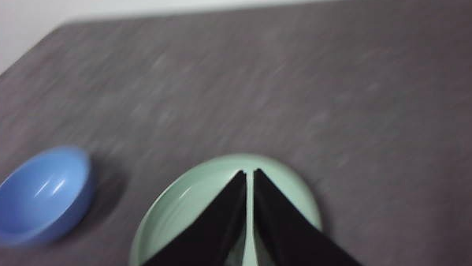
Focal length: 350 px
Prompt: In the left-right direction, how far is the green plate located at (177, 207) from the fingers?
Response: That's 3.4 in left.

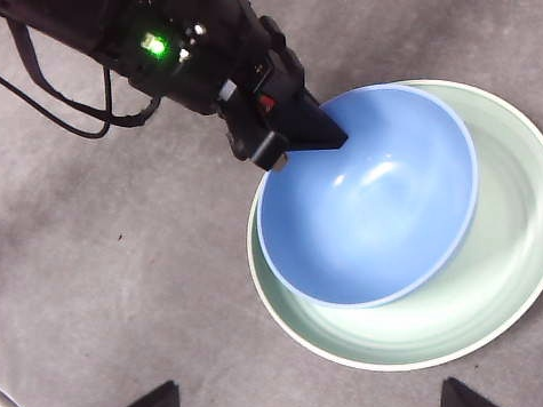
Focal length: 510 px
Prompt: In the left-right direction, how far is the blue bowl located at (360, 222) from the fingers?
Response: That's 1.3 in right.

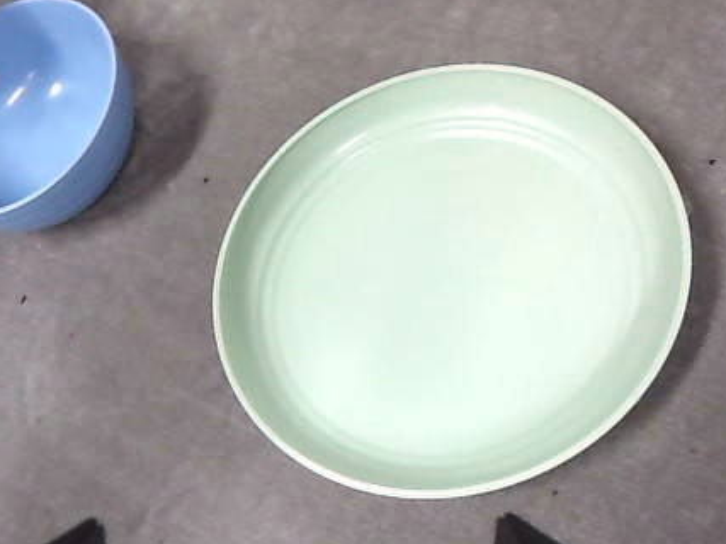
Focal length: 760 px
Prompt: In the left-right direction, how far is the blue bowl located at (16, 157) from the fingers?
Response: That's 6.6 in left.

